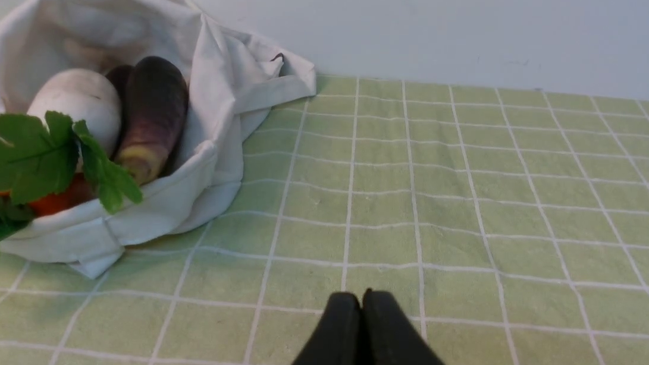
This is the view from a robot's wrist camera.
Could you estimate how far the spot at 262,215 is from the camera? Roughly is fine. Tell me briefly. From the lens, the spot at 262,215 is about 0.38m away.
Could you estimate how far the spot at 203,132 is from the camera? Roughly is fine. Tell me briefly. From the lens, the spot at 203,132 is about 0.36m away.
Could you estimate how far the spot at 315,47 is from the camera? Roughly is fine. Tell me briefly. From the lens, the spot at 315,47 is about 0.53m away.
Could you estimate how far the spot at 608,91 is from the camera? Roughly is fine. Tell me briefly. From the lens, the spot at 608,91 is about 0.54m away.
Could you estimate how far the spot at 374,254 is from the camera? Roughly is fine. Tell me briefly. From the lens, the spot at 374,254 is about 0.35m away.
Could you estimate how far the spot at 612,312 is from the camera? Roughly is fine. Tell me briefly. From the lens, the spot at 612,312 is about 0.32m away.
